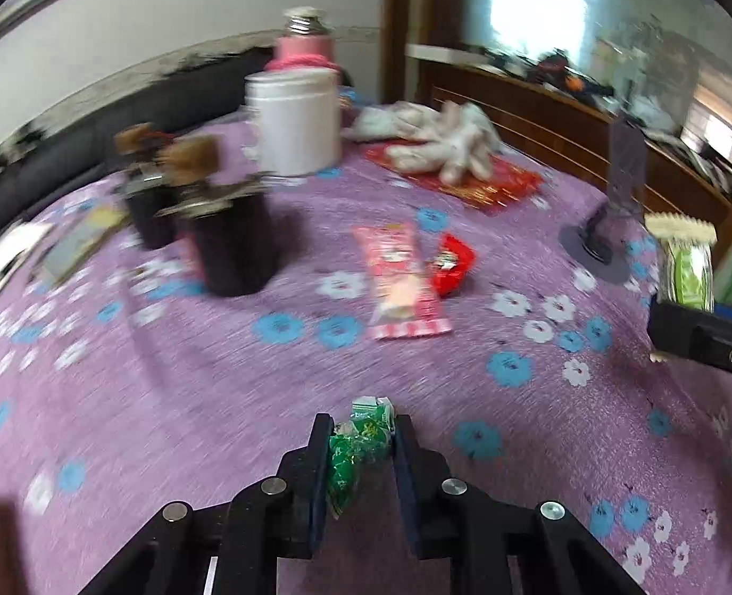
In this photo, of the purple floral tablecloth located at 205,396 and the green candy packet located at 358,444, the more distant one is the purple floral tablecloth.
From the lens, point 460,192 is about 26.0 centimetres away.
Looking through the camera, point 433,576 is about 8.9 centimetres away.
